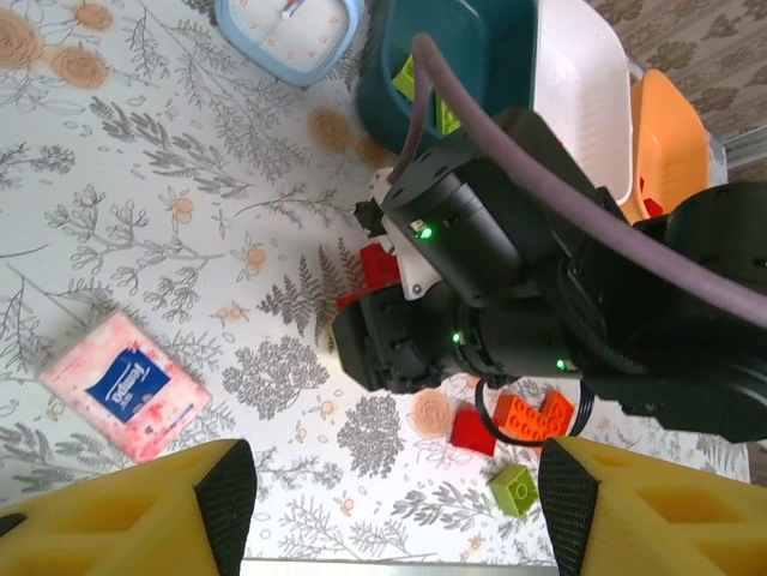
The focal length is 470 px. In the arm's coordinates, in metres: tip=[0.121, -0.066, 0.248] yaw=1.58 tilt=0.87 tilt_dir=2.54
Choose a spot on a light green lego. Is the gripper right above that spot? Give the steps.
Light green lego: at (515, 491)
Going straight down, the gripper lands at: (186, 419)
Offset right in the picture ~ 0.272 m
Offset up in the picture ~ -0.070 m
Picture right, in the arm's axes = (cos(yaw), sin(yaw)) = (cos(1.58), sin(1.58)) = (-0.009, 1.000)
Picture up, in the arm's axes = (-sin(yaw), cos(yaw)) = (-1.000, -0.009)
Move = offset right * picture right + offset up * picture up = 0.272 * (-0.009, 1.000) + (-0.070) * (-1.000, -0.009) = (0.068, 0.273) m
Goal = tip + move = (0.121, -0.066) + (0.068, 0.273) = (0.189, 0.207) m
Distance to move = sqrt(0.068**2 + 0.273**2) = 0.281 m
Lined up (within 0.02 m)? 0.281 >= 0.02, so no
